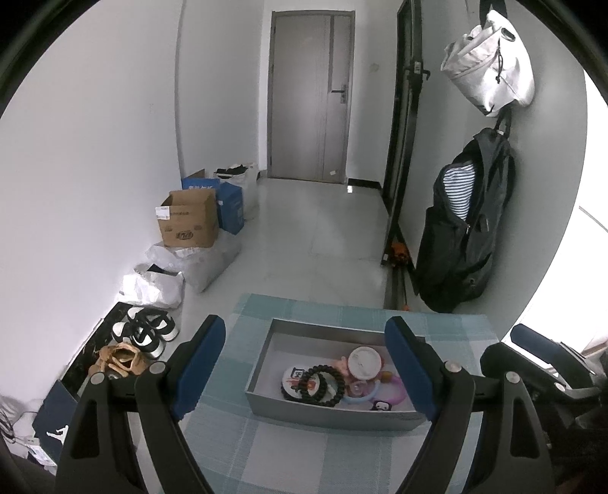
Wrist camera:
From this vantage point, how far off is the small dark charm near x=381, y=406?
Answer: About 20.2 centimetres
What's the as-the-crow-flies distance from the white round case near x=364, y=361 to the small dark charm near x=381, y=406?
Answer: About 5.7 centimetres
Compute the depth of pixel x=241, y=105 in camera coordinates.
Answer: About 162.8 centimetres
How do the counter near x=289, y=448 and pixel x=127, y=207 compare, which is closer to the camera?
Answer: The counter near x=289, y=448
how far is it pixel x=241, y=105 to the round badge near x=295, y=380
Answer: About 206.7 centimetres
need distance pixel x=127, y=207 to the counter near x=289, y=448
Answer: About 102.0 centimetres
Taking depth into account, what's the distance between pixel x=359, y=193 and pixel x=239, y=77?
Answer: About 154.4 centimetres
Would you say pixel x=359, y=193 is behind pixel x=190, y=355, depth-wise, from the camera's view?
Answer: Yes
